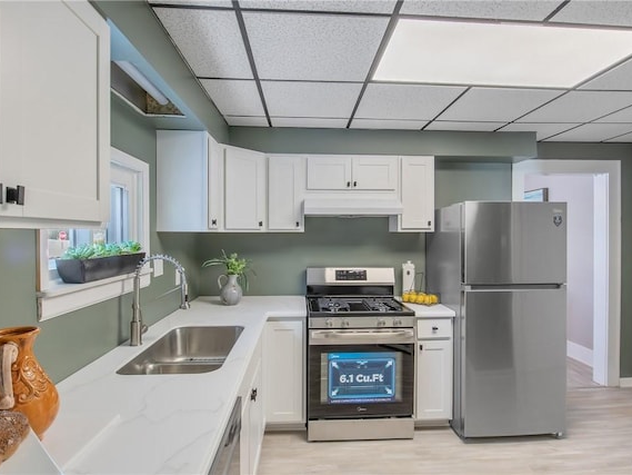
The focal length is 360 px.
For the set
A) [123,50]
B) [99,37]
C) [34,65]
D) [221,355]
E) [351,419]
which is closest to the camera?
[34,65]

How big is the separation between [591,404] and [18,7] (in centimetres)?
422

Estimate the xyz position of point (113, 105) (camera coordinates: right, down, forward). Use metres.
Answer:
(-0.94, -0.62, 1.69)

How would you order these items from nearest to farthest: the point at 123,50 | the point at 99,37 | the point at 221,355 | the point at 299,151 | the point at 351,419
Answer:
the point at 99,37 < the point at 123,50 < the point at 221,355 < the point at 351,419 < the point at 299,151

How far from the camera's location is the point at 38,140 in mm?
794

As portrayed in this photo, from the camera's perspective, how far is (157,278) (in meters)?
2.23

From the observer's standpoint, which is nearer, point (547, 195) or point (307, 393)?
point (307, 393)

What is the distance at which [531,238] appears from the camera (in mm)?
2470

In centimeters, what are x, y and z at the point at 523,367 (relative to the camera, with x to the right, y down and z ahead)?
(147, 92, 249)

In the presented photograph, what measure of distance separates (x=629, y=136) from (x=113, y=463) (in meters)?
4.22

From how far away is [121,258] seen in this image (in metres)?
1.66

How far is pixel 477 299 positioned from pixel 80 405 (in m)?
2.30

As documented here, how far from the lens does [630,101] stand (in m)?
2.29

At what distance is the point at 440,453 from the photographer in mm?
2383

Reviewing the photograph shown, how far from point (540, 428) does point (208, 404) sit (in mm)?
2509

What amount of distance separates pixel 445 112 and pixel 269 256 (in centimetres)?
182

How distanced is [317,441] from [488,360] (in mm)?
1329

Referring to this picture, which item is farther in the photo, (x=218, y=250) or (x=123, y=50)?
(x=218, y=250)

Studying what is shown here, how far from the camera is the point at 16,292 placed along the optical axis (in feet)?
3.69

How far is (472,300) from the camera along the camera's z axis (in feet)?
8.10

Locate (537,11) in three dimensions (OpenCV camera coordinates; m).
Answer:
(0.86, -0.88, 1.36)

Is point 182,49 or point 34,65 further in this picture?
point 182,49

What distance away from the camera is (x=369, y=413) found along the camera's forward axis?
2.50 metres
